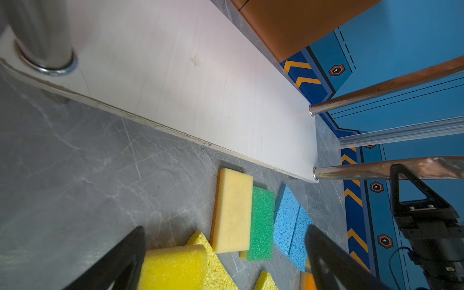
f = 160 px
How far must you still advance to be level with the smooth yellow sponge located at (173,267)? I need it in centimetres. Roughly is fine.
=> 4 cm.
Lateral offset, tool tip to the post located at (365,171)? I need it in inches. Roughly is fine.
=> Right by 11 in.
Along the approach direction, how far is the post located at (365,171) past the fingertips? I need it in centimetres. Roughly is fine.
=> 19 cm.
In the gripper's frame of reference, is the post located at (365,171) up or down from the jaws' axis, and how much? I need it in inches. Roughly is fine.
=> Down by 4 in.
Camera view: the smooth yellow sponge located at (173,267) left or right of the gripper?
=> Left.
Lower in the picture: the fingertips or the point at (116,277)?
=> The point at (116,277).
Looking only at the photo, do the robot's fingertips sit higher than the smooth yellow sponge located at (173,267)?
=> Yes.
